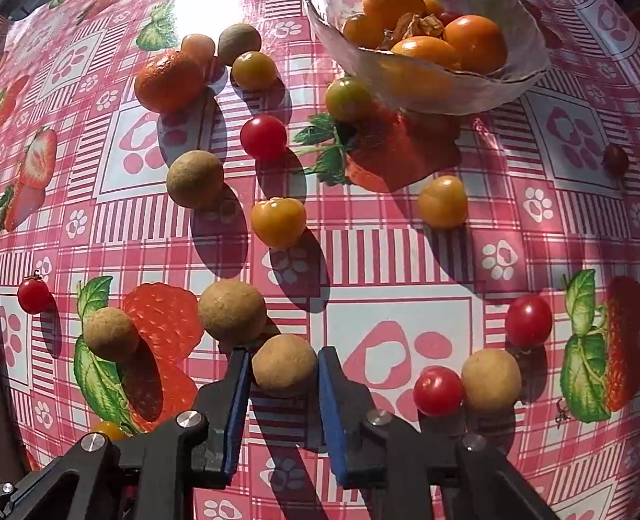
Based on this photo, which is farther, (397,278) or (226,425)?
(397,278)

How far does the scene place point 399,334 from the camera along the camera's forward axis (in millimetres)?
127

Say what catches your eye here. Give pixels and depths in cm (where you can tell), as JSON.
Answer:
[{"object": "tan longan", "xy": [283, 365], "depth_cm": 10.7}, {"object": "strawberry tablecloth", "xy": [395, 255], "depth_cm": 13.4}, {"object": "glass bowl", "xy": [515, 83]}, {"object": "tangerine", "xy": [168, 80], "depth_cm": 13.1}]

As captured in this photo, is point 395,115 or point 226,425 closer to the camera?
point 226,425

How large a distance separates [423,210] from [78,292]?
0.591ft

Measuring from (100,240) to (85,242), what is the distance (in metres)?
0.01

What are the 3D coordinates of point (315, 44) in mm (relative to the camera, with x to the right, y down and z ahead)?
(1, -129, 162)

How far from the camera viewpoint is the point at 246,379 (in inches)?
4.12

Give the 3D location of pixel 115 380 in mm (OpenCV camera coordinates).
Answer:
(-102, 61, 130)

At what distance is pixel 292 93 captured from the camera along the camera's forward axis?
6.08 inches

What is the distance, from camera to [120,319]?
0.12 m

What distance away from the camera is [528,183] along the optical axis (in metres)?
0.14

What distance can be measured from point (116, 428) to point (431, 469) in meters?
0.14

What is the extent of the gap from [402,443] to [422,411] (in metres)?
0.05

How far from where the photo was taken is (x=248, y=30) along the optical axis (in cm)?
14.2

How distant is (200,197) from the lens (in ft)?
0.42

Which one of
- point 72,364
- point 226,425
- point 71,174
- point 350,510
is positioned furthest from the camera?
point 71,174

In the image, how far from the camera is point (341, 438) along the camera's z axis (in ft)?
0.24
